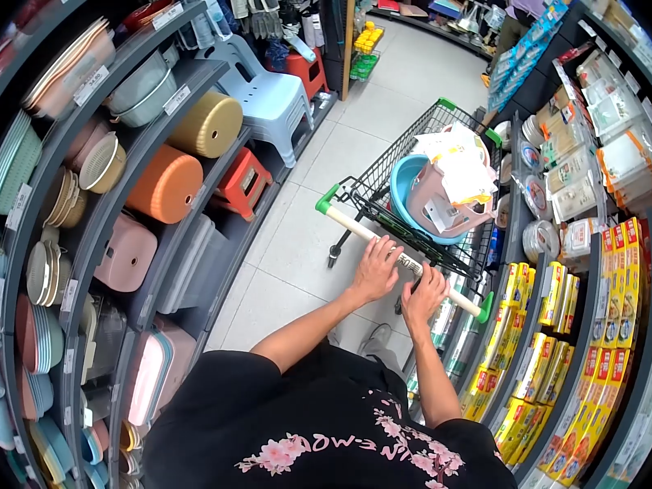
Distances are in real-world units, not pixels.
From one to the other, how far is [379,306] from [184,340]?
1.10 metres

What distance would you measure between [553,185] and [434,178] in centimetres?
62.2

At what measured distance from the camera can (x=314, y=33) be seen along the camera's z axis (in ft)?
3.52

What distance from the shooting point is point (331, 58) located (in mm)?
1362

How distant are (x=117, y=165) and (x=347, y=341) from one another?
4.353 ft

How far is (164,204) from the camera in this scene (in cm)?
70.8

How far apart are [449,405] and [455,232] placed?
1.905 ft

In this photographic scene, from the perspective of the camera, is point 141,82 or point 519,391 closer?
point 141,82

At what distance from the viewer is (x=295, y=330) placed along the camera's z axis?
0.43m

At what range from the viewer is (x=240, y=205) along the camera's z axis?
4.105ft

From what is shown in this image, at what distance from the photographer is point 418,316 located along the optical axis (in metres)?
0.53

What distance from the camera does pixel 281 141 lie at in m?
1.25

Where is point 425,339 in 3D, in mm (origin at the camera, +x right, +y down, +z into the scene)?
(219, 209, 498)

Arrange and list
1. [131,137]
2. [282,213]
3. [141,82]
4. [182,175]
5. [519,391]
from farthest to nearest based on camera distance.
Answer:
[282,213] > [182,175] > [131,137] > [519,391] > [141,82]

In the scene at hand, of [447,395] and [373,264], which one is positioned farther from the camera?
[373,264]

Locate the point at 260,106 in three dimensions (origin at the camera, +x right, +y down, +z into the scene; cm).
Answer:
(-33.3, -69.8, 110.8)

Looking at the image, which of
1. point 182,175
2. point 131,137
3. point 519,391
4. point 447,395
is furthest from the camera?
point 182,175

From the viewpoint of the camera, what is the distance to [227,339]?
54.39 inches

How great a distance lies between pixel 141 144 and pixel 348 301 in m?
0.69

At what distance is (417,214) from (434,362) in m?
0.51

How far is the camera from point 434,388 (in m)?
0.41

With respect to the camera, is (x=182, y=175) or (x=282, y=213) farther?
(x=282, y=213)

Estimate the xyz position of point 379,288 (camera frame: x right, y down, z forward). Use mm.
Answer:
(118, 96, 542)
